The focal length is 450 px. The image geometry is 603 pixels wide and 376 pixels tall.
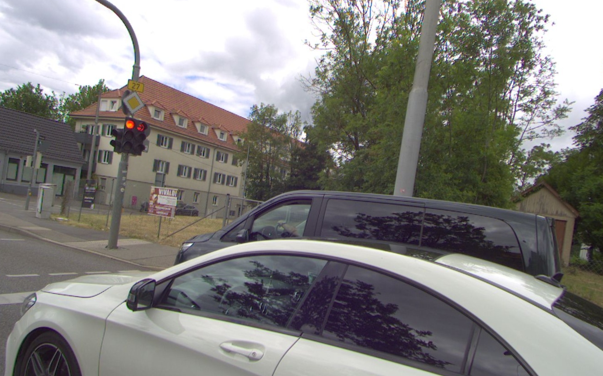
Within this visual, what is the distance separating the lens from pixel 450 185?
11354mm

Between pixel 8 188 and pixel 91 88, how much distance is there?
28.3 metres

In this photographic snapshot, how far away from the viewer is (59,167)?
45.2 m

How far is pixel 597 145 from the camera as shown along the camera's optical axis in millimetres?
22702

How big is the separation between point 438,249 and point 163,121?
54.3 metres

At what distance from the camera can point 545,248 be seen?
4.00 meters

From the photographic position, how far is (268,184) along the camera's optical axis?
4333 centimetres

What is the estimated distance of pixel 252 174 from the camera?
45.1 m

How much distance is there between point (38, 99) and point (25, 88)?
1.66 m

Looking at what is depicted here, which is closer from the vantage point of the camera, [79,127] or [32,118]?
[32,118]

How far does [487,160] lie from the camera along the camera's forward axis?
479 inches

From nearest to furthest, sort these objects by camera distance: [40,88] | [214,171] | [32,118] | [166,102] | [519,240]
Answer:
[519,240] < [32,118] < [40,88] < [166,102] < [214,171]

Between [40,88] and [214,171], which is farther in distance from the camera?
[214,171]

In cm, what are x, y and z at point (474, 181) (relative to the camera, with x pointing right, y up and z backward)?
(466, 16, -1223)

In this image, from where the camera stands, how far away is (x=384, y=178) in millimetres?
11155

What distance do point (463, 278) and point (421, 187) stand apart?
8944 millimetres

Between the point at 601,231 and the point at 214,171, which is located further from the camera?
the point at 214,171

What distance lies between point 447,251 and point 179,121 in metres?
55.9

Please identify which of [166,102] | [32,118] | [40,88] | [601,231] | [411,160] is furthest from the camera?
[166,102]

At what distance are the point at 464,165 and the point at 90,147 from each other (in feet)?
159

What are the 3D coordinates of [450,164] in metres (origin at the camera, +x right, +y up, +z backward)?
(3.73, 0.55, -11.38)

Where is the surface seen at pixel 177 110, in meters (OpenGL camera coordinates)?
(-15.35, 9.18, -56.11)

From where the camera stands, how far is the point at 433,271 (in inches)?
74.3
